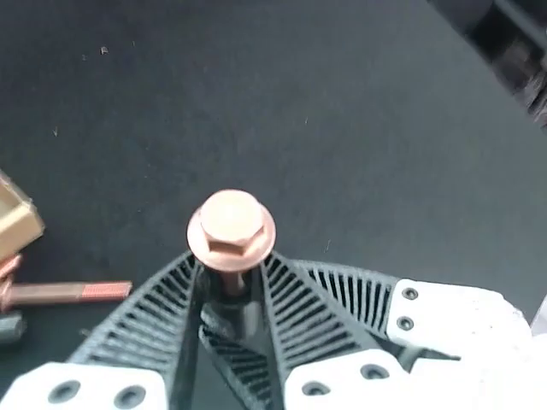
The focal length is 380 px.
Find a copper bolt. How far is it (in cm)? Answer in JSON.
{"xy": [232, 229], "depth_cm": 10.4}
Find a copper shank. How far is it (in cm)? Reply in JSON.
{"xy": [64, 293], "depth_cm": 25.5}
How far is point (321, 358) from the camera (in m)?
0.089
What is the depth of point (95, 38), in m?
0.382
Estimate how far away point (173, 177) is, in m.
0.321
